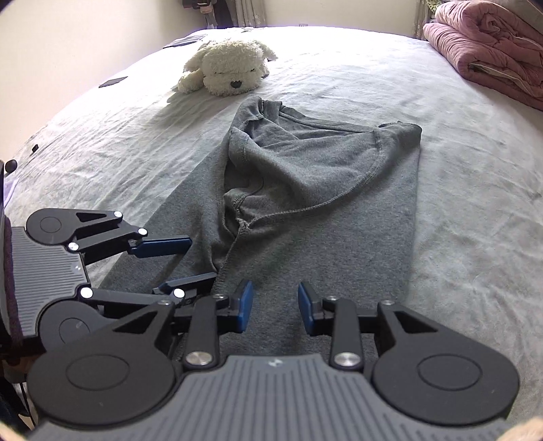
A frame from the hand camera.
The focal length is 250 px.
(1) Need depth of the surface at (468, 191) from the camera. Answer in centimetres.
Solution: Its depth is about 23.2 cm.
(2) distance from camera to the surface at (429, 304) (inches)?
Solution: Estimated at 6.4 in.
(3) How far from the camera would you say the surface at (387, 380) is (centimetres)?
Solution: The depth is 4.5 cm.
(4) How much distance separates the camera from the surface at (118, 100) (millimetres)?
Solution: Approximately 591 mm.
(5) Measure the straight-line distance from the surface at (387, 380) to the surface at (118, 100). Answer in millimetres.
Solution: Best guess: 844 mm.
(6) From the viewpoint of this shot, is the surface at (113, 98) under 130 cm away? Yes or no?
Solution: Yes.
